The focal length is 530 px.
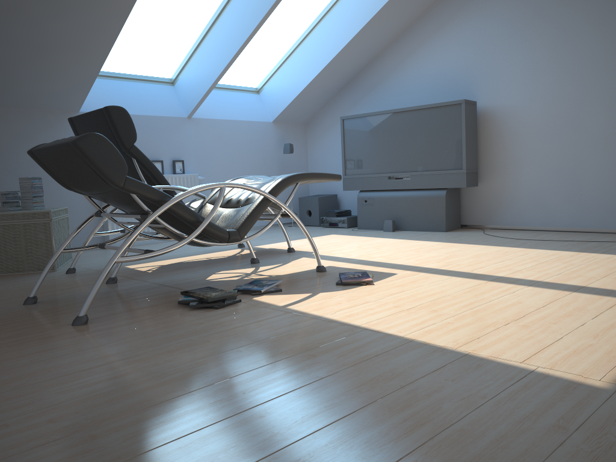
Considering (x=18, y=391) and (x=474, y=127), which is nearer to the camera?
(x=18, y=391)

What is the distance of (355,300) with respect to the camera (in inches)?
114

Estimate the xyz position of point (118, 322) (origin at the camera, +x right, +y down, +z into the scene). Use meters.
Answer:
(-0.95, 0.45, 2.66)

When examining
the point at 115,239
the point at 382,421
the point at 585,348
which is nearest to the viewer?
the point at 382,421

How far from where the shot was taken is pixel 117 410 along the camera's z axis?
160 cm

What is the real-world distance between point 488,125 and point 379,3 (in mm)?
1854

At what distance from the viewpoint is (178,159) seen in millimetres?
6579

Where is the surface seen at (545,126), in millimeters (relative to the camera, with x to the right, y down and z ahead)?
(2482, -1095, 5565)

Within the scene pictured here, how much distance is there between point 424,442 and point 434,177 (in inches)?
197

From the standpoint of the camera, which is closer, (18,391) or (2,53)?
(18,391)

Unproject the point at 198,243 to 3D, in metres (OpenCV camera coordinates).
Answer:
(-0.70, 0.08, 3.43)

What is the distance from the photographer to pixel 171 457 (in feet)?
4.30

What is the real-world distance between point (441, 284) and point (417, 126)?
3374 millimetres

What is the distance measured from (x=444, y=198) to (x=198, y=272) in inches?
123

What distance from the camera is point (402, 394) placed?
1618mm

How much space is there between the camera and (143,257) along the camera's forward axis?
2865 millimetres

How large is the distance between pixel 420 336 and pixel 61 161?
2.12m

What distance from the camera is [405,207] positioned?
249 inches

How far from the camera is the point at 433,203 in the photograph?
608 centimetres

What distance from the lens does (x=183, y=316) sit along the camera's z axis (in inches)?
107

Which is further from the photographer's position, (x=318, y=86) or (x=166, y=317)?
(x=318, y=86)

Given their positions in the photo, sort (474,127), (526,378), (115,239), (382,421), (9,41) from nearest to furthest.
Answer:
(382,421)
(526,378)
(115,239)
(9,41)
(474,127)

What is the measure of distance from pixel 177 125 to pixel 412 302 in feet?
15.3
